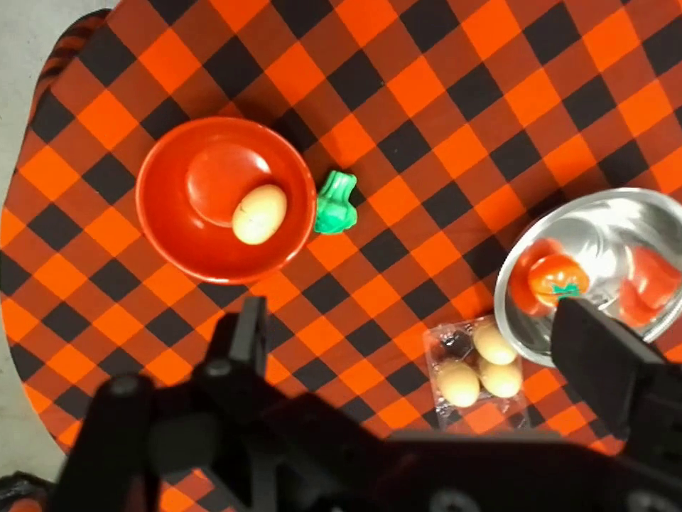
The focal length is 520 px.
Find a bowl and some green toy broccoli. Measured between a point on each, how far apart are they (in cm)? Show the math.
Bowl: pixel (166, 205), depth ≈ 50.9 cm
Green toy broccoli: pixel (336, 205), depth ≈ 48.7 cm
Difference across the image ≈ 16.5 cm
Depth difference = 50.9 − 48.7 = 2.2 cm
Distance = √(difference across the image² + depth difference²) = √(16.5² + 2.2²) = 16.6 cm
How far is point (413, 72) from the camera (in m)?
0.48
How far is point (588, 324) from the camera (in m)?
0.14
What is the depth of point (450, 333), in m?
0.58
